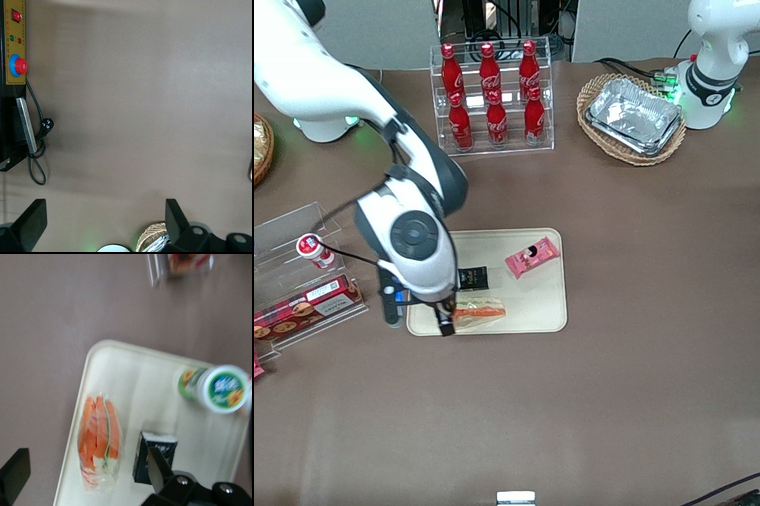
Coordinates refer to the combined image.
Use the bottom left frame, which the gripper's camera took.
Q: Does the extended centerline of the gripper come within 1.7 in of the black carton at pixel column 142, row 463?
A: no
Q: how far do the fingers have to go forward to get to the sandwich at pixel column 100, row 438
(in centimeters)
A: 12.4 cm
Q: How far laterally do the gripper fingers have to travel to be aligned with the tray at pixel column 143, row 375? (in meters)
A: right by 0.071 m
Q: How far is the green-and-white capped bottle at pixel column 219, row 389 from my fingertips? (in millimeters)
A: 168 mm
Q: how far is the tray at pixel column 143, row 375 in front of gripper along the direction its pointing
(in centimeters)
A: 16.5 cm
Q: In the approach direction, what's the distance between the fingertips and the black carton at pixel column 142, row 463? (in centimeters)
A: 13.0 cm
